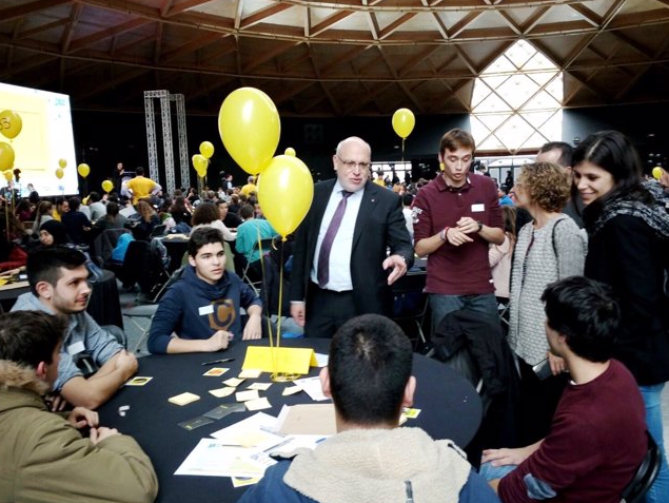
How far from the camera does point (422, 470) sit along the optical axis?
2.62ft

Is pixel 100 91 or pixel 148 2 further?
pixel 100 91

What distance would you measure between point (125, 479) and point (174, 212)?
7.07 metres

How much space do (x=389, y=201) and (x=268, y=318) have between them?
97 centimetres

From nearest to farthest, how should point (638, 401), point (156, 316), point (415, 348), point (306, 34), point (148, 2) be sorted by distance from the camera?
point (638, 401) < point (156, 316) < point (415, 348) < point (148, 2) < point (306, 34)

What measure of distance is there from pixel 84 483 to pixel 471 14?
18012 mm

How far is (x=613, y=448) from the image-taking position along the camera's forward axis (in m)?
1.39

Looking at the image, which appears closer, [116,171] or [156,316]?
[156,316]

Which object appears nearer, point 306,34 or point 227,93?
point 306,34

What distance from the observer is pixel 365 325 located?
1046 millimetres

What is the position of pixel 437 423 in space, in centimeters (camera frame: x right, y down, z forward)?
(32, 53, 159)

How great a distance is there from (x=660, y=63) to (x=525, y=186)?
19.7 metres

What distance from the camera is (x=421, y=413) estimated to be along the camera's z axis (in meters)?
1.66

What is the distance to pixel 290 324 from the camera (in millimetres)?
3783

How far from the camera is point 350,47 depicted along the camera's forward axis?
17.9 m

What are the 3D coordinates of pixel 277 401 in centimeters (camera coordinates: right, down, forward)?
(-20, 54, 183)

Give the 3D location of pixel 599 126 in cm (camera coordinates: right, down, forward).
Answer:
(1060, -501, 2022)

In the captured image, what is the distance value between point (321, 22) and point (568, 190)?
15.2 meters

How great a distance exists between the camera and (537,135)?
21.5 metres

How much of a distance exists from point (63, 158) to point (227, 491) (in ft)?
44.8

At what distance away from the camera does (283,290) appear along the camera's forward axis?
4.04m

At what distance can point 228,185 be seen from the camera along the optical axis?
1588 centimetres

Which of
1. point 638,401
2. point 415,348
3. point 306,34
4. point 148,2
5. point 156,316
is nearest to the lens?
point 638,401
